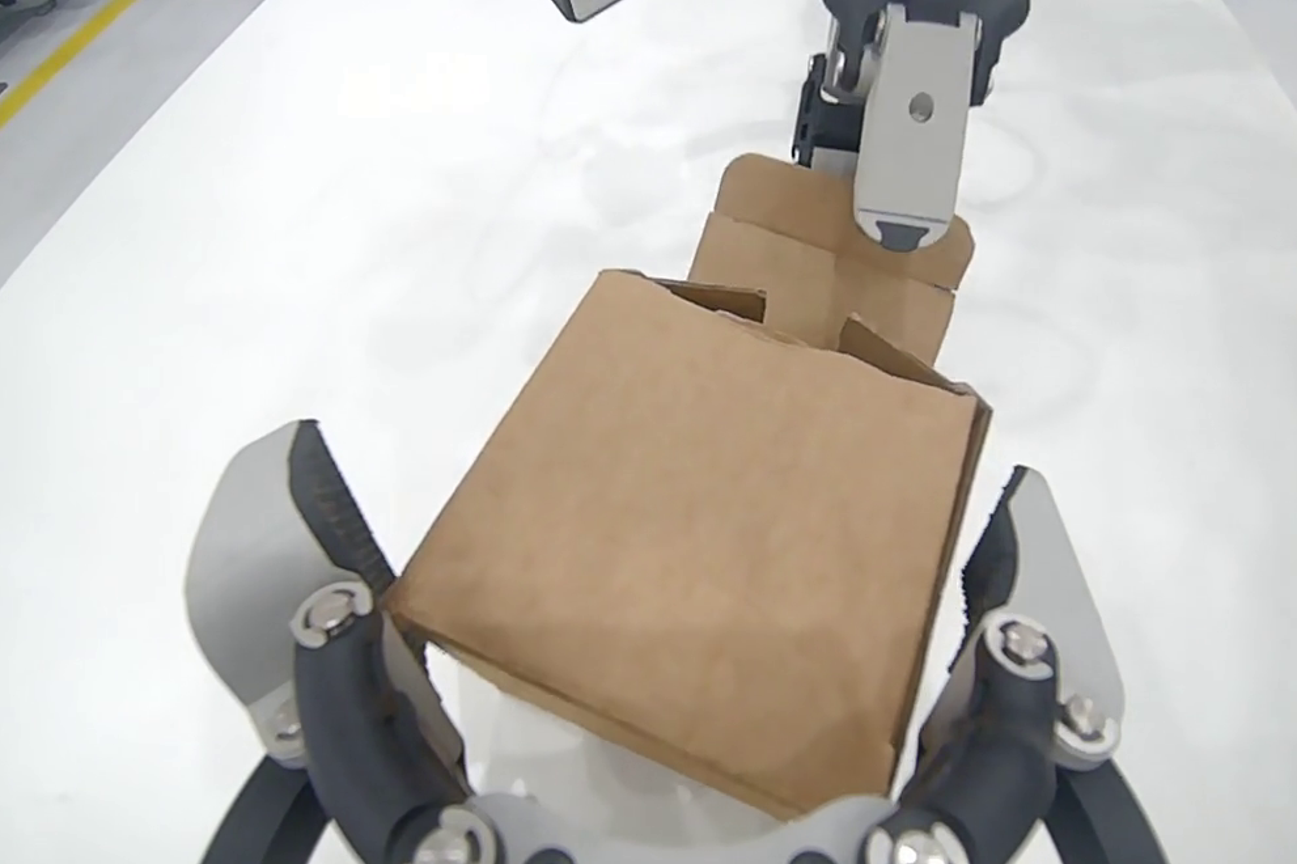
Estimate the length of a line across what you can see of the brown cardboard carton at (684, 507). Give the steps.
Real size ≈ 8.0 cm
Edge pixels: (501, 423), (931, 620)
Size in pixels = sqrt((931 - 501)^2 + (620 - 423)^2) = 473 px
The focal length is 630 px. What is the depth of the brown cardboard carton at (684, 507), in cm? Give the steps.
Distance from the camera = focal length * real size / size in pixels = 630 * 8.0 / 473 = 10.7 cm
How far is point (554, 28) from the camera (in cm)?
33.1
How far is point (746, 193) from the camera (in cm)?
18.7
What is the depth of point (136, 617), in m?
0.171
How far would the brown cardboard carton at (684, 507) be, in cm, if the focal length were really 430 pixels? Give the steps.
Distance from the camera = focal length * real size / size in pixels = 430 * 8.0 / 473 = 7.3 cm
